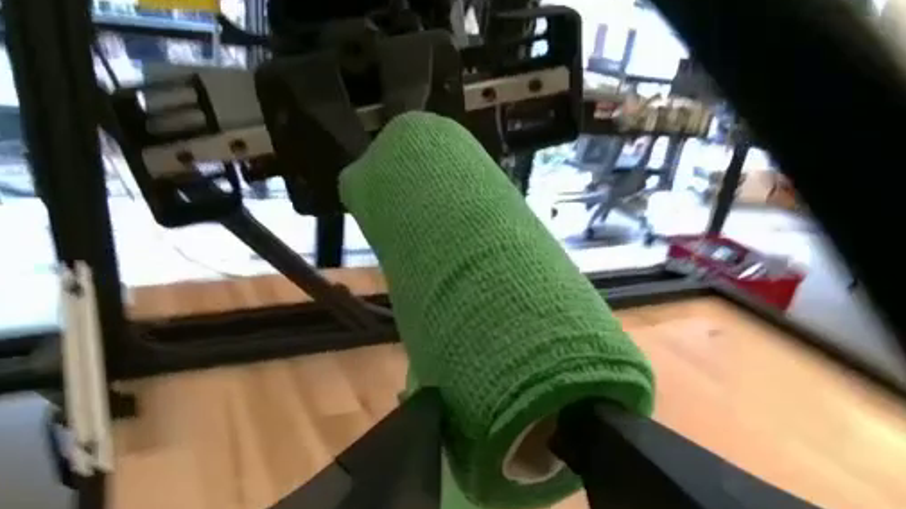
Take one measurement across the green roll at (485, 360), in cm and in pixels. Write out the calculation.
Real size ≈ 4.2 cm
Endpoints: (412, 377), (621, 330)
Size in pixels = √((621 − 412)² + (377 − 330)²) = 214 px
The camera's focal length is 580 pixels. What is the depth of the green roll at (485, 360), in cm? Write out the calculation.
Depth = focal length × real size ÷ size in pixels = 580 × 4.2 ÷ 214 = 11.4 cm
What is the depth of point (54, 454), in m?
0.399
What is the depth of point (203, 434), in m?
0.436
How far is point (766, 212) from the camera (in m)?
4.200
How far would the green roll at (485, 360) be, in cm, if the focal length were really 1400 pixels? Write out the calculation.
Depth = focal length × real size ÷ size in pixels = 1400 × 4.2 ÷ 214 = 27.5 cm
